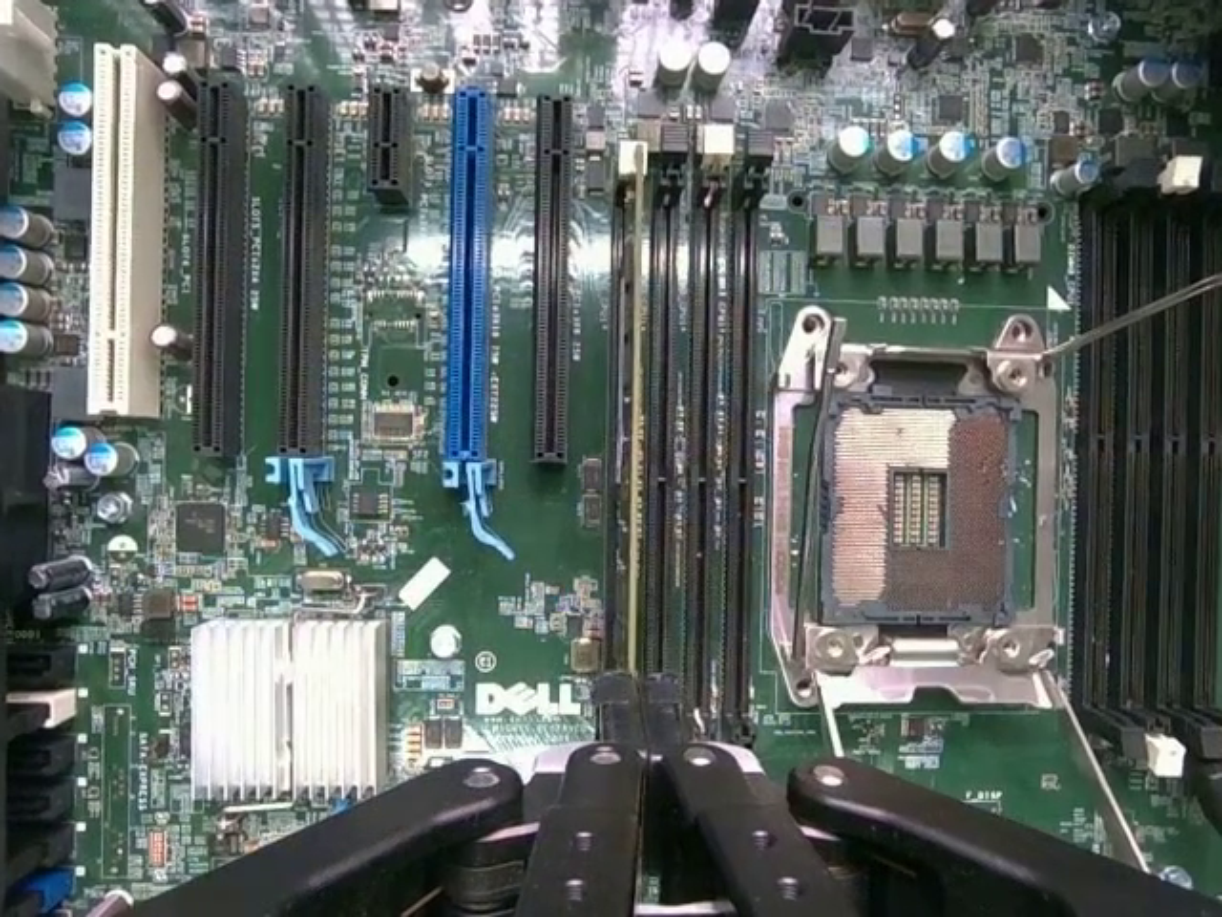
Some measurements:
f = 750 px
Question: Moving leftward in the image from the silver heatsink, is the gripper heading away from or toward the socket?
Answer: away from

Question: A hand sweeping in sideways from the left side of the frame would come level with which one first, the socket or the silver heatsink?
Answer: the silver heatsink

